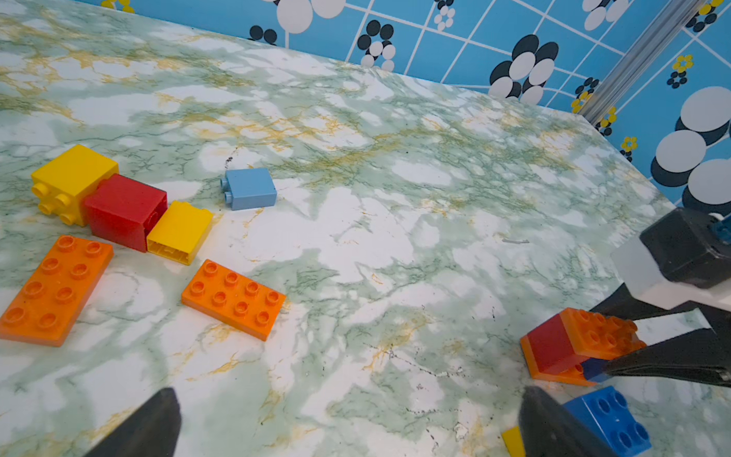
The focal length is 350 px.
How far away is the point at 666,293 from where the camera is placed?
0.21m

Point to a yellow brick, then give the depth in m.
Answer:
(73, 175), 0.226 m

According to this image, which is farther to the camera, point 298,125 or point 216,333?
point 298,125

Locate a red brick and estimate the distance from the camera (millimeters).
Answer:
[125,210], 227 millimeters

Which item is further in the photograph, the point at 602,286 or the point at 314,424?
the point at 602,286

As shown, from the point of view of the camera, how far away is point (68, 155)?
0.23 m

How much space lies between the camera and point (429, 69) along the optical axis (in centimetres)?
68.2

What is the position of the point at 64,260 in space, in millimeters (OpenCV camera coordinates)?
(-194, 19, 212)

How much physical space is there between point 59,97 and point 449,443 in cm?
43.2

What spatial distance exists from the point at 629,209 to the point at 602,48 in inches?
15.59

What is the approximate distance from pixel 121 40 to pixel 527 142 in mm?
630

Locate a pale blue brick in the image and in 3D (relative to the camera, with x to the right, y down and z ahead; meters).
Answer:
[251, 189], at (-0.101, -0.034, 0.301)

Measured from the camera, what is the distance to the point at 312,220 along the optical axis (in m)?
0.33

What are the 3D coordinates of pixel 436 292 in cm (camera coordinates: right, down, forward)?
(6.5, 5.4, 33.1)

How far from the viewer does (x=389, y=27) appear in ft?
1.95

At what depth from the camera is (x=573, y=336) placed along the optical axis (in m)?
0.28

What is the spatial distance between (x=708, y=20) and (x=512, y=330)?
81.0cm

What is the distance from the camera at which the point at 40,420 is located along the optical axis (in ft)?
0.57

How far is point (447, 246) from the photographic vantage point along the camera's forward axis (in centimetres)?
37.7

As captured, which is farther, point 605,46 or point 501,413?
point 605,46
